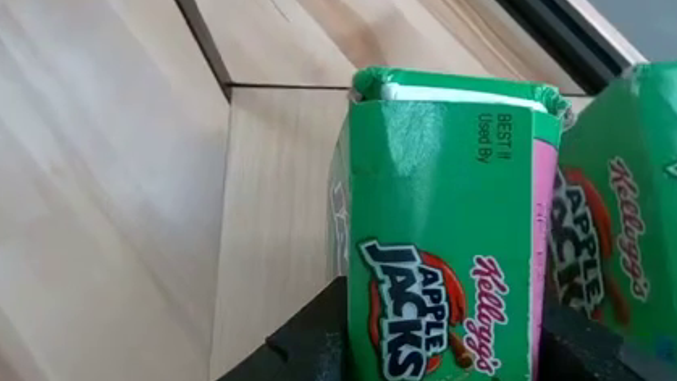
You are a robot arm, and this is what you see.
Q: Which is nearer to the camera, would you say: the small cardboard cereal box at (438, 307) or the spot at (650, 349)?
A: the small cardboard cereal box at (438, 307)
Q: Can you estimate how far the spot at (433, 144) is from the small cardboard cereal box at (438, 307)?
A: 2.3 centimetres
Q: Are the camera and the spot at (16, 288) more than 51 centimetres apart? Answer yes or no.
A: no
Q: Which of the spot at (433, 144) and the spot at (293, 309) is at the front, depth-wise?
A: the spot at (433, 144)
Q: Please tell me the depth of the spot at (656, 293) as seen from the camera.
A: 10.5 centimetres
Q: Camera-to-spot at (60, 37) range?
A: 32.1 centimetres
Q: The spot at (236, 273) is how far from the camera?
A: 23.1 centimetres
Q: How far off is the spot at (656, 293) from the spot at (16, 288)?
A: 29.1 centimetres
